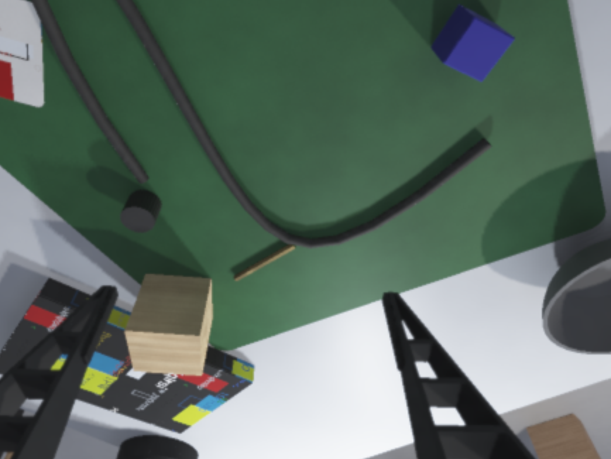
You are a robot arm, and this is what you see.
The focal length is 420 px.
### is the block located at (170, 325) nearer to camera compared to the spot at (527, 20)
Yes or no?
No.

### is the cube located at (472, 43) nearer to camera compared to the cap located at (141, 211)
Yes or no?
Yes.

### is the spot at (227, 252) nearer to camera compared to the spot at (381, 110)
Yes or no?
No.

### is the spot at (531, 311) nearer to camera compared to the spot at (527, 401)
Yes or no?
Yes.

### is the spot at (608, 71) nearer to camera compared to the spot at (539, 287)
Yes or no?
Yes.

### The block located at (170, 325) from the cap located at (141, 211), distance, in m? Reply in plain English.
Looks like 0.079 m.

